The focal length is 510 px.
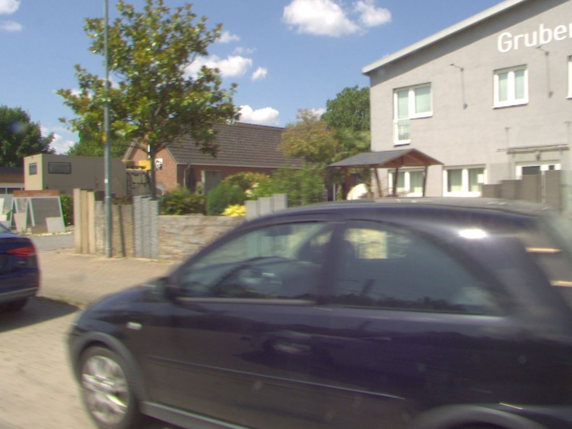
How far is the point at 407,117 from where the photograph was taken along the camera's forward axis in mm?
19760

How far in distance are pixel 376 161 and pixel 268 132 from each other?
26730mm

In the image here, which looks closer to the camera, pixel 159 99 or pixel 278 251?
pixel 278 251

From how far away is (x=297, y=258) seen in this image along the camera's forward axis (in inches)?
165

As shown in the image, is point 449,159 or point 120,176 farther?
point 120,176

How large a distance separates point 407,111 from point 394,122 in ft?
2.20

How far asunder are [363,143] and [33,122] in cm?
3742

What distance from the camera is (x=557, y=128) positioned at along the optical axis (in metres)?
15.3

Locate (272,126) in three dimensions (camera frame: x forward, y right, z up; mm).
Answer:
(47598, -1198, 7909)

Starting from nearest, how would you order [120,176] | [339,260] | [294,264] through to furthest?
[339,260] → [294,264] → [120,176]

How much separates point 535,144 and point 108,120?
1275 centimetres

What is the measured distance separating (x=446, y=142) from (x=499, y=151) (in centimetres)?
248

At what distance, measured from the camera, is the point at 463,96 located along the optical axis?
58.1 feet

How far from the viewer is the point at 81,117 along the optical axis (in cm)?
1181

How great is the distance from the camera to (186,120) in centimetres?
1259

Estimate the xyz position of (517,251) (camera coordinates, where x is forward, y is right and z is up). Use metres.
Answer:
(1.99, 0.94, -0.14)

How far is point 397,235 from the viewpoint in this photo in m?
2.23

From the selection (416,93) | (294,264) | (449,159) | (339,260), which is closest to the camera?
(339,260)

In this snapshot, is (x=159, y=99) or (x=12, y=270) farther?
(x=159, y=99)

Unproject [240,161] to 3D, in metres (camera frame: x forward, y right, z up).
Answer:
(34.52, -2.98, 3.46)

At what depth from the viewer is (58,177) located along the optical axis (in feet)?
85.0

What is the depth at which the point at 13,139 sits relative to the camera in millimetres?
43266

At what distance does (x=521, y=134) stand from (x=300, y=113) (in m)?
7.36
